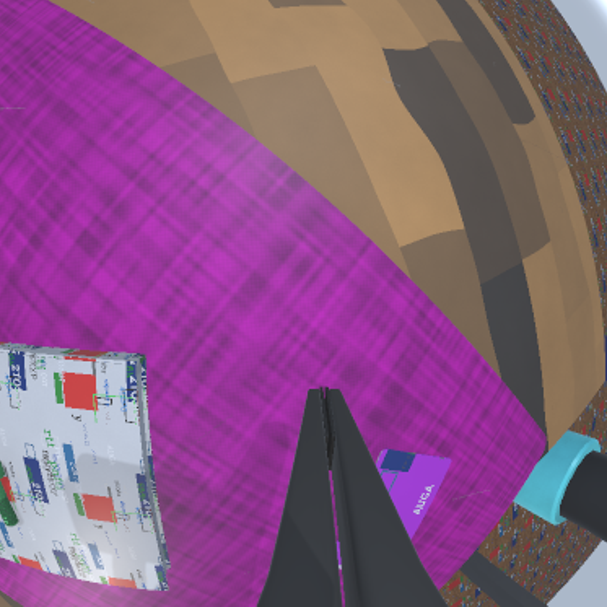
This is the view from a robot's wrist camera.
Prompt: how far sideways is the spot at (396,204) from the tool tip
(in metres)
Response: Something like 0.043 metres right.

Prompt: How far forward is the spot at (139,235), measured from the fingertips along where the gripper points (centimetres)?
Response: Close to 4.1 centimetres.

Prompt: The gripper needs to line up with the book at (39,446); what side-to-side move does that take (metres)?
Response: Approximately 0.115 metres left.

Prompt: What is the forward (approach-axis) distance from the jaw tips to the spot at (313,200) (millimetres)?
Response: About 64 millimetres along the axis.

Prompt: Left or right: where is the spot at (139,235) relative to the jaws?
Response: Left, no doubt.

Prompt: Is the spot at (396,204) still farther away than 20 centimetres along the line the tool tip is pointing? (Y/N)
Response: N

